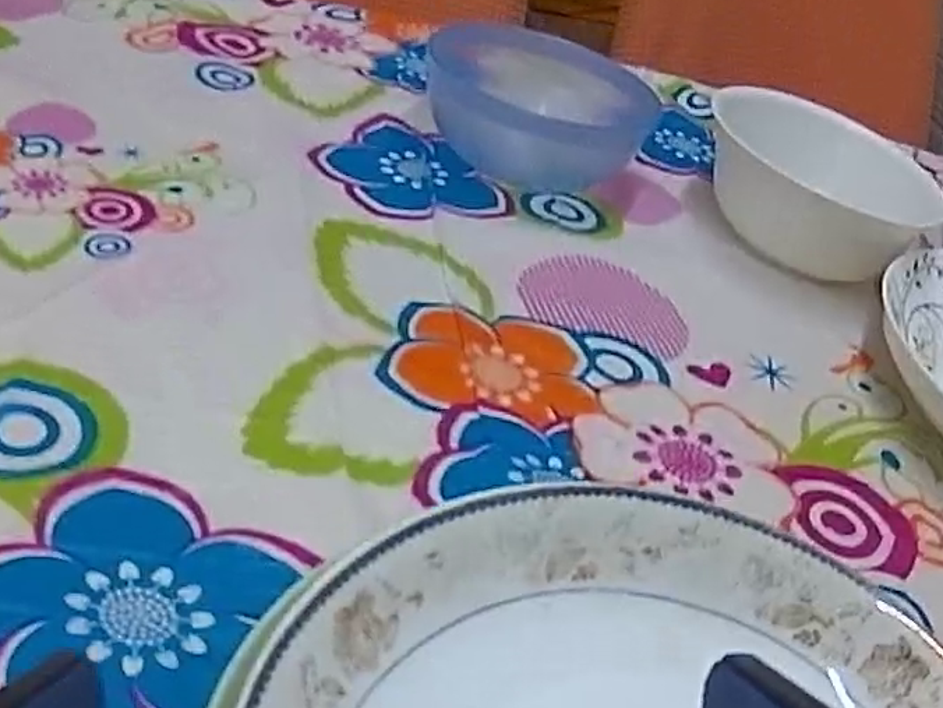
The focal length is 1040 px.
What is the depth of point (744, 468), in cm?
31.6
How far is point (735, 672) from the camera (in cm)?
13.3
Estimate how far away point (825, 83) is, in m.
1.00
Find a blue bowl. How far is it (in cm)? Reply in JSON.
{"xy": [523, 124], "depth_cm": 37.8}
